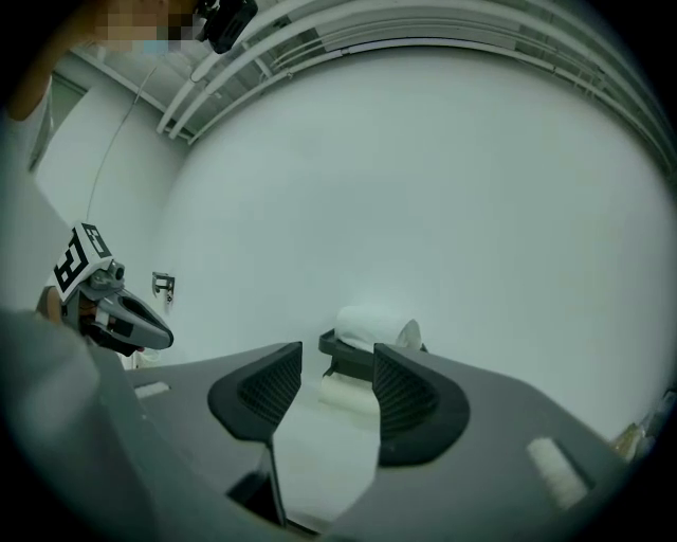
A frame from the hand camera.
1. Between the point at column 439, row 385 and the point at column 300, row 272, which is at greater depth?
the point at column 300, row 272
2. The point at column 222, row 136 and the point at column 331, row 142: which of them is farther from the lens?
the point at column 222, row 136
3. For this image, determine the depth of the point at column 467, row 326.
~21.2 cm
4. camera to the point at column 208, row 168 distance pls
~76.9 cm
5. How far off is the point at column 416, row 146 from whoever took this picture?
~30.7 cm
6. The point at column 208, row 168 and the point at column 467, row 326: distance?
~139.3 cm
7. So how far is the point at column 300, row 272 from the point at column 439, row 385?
~32.1 cm
